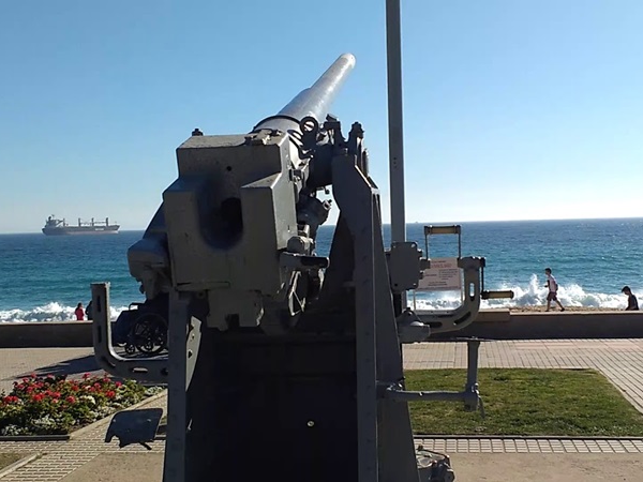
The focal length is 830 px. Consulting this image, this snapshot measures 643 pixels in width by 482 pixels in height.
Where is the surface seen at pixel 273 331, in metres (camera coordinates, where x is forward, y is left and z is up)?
(4.59, 0.26, -0.50)

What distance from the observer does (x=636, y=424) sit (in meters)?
7.92

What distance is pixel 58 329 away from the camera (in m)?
16.1

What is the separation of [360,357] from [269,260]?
2.72 feet

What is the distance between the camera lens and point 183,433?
13.0ft

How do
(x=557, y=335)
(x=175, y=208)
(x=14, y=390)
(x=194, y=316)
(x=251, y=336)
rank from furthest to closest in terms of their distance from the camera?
(x=557, y=335) > (x=14, y=390) > (x=251, y=336) > (x=194, y=316) > (x=175, y=208)

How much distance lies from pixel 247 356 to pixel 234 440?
50 cm

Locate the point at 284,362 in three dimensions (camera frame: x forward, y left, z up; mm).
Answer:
(4955, 221, -727)

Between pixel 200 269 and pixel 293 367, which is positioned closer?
pixel 200 269

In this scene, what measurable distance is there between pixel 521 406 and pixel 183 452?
5.70 metres

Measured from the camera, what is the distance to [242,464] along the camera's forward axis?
4.96 meters

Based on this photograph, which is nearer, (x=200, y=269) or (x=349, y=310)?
(x=200, y=269)

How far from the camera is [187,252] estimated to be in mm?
3524

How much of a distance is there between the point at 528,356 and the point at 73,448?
24.0ft

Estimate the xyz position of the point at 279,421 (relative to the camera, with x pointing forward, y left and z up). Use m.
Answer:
(5.01, 0.26, -1.09)

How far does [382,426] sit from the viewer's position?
14.5 ft

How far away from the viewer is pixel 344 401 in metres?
4.98

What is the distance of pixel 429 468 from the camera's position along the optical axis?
17.4 feet

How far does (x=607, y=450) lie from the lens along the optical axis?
708cm

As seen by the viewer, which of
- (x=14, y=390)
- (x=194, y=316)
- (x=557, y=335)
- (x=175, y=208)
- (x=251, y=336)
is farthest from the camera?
(x=557, y=335)

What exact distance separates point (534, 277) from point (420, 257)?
183ft

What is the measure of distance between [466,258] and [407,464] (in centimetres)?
159

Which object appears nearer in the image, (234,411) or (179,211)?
(179,211)
